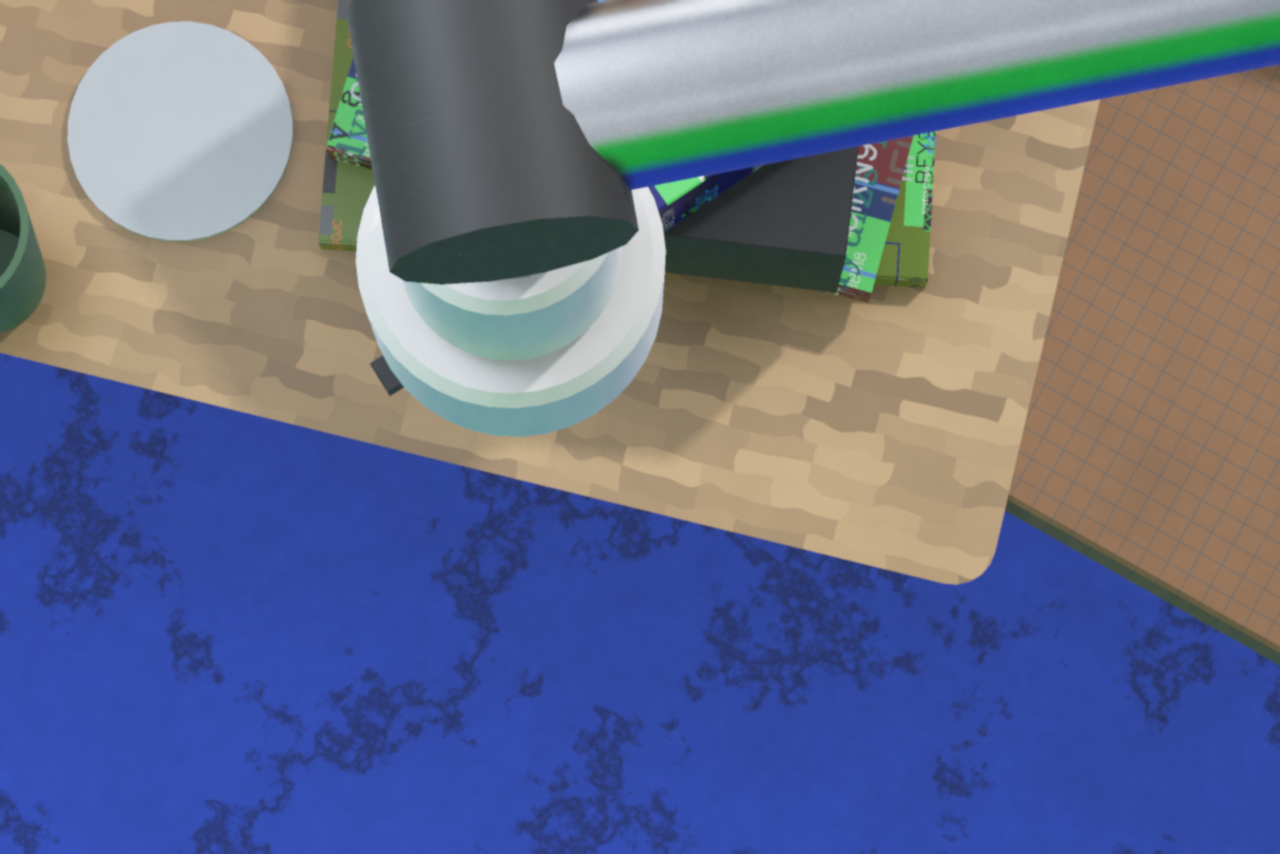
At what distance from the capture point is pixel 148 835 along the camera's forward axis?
6.731ft

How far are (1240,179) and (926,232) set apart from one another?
132 millimetres

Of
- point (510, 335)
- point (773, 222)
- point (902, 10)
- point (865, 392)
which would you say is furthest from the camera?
point (865, 392)

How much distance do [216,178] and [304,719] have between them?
755mm

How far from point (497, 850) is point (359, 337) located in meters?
0.754

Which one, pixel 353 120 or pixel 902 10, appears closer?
pixel 902 10

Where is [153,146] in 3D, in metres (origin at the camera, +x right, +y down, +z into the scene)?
(-0.197, -0.114, 1.365)

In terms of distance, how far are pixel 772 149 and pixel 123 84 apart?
685 mm

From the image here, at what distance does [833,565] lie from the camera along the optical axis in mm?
2077

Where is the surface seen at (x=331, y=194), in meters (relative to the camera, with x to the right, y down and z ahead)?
(-0.124, -0.093, 1.351)

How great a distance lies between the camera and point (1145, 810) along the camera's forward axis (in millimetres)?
2052

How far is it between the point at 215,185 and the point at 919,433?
0.988 feet

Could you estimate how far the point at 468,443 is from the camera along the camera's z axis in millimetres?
1348

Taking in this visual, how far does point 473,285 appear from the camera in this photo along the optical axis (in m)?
0.811

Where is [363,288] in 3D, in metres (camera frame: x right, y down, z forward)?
(-0.072, -0.036, 0.879)

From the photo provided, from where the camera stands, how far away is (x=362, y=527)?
208.2 centimetres

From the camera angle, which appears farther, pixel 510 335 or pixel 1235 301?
pixel 1235 301

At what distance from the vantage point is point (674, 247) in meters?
1.281

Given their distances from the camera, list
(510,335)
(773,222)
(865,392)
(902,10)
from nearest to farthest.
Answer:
(902,10) < (510,335) < (773,222) < (865,392)

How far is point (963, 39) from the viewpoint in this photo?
71.7cm

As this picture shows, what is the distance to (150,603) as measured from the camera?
2075 millimetres

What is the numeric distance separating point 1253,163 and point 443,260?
69.7 centimetres
